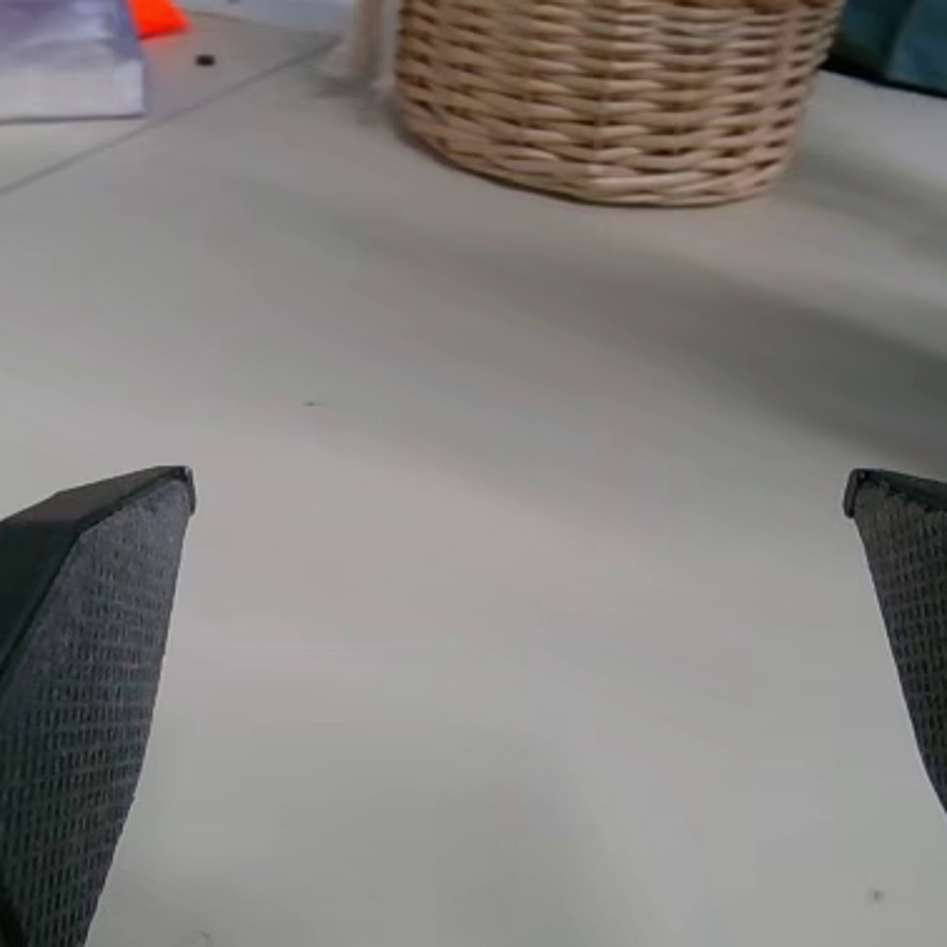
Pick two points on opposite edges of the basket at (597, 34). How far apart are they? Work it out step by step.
Real size ~ 18.3 cm
Edge pixels: (401, 25), (831, 46)
Apparent size = sqrt((831 - 401)**2 + (46 - 25)**2) = 431 px
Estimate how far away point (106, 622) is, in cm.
7.9
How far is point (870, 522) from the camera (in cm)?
10.1
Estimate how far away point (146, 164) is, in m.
0.394
